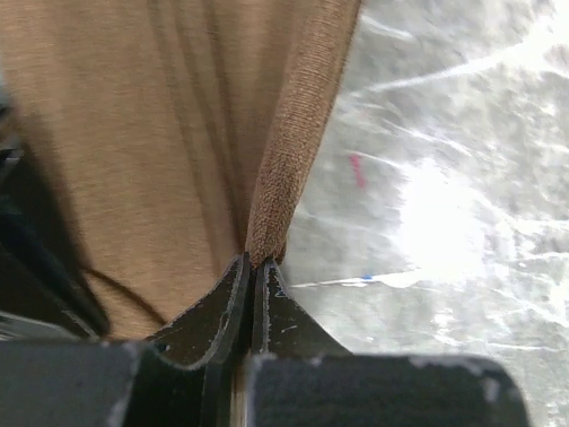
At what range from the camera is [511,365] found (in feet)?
0.644

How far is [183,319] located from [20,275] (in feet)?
0.307

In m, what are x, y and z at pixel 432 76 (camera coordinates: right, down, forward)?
(0.059, -0.054, 0.176)

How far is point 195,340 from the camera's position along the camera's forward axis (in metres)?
0.079

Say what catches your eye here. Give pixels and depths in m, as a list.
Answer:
- napkin (175, 113): 0.174 m

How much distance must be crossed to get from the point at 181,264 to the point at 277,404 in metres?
0.161

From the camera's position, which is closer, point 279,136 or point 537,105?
point 279,136

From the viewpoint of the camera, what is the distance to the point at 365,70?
0.581 ft

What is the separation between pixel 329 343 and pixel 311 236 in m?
0.111

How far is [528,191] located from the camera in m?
0.182

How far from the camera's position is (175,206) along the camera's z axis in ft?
0.593

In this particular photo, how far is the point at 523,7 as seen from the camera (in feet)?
0.558

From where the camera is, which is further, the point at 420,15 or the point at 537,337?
the point at 537,337

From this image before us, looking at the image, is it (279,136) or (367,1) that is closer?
(279,136)

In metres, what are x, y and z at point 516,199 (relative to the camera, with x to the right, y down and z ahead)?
(0.096, -0.006, 0.183)

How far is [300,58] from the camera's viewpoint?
12.5 centimetres

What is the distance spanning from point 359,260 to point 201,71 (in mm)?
101

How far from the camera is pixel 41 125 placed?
17.3cm
